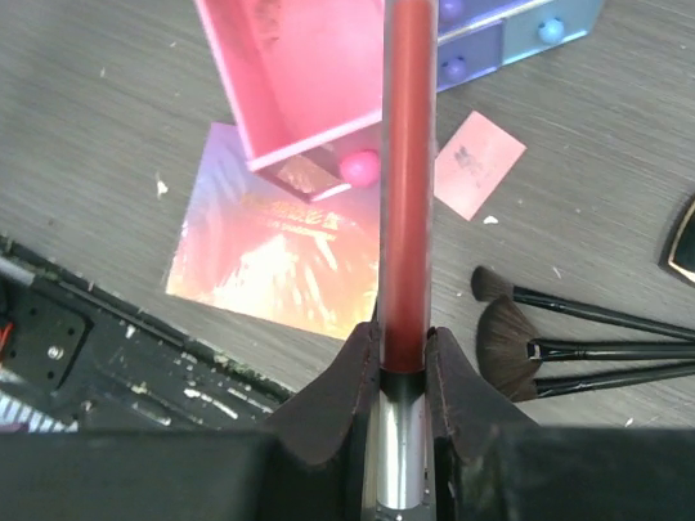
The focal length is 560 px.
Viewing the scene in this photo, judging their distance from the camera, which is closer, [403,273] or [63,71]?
[403,273]

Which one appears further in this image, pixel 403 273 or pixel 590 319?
pixel 590 319

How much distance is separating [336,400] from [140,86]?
48.8 centimetres

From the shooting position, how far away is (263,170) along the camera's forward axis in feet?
0.747

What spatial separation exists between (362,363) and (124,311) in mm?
430

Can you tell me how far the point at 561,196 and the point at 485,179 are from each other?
0.200ft

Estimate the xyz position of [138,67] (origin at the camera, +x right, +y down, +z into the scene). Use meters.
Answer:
(-0.181, -0.169, 0.513)

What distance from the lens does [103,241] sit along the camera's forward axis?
506mm

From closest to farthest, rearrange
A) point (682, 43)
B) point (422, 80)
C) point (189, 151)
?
point (422, 80)
point (682, 43)
point (189, 151)

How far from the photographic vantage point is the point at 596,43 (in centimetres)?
42.3

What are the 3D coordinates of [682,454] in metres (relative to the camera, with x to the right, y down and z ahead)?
(0.020, 0.012, 0.031)

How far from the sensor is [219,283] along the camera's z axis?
1.525ft

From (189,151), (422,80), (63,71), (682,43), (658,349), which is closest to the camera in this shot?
(422,80)

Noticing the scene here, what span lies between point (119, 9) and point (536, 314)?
0.450 m

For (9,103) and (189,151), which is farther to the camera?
(9,103)

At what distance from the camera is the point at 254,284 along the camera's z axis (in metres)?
0.458

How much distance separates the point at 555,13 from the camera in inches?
14.82

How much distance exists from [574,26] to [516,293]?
0.682 feet

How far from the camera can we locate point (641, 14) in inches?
16.39

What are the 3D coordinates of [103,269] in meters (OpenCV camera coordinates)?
(-0.207, 0.008, 0.503)

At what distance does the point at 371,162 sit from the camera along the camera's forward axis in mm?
249

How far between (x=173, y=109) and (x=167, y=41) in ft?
0.204

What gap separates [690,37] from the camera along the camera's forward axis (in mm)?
406
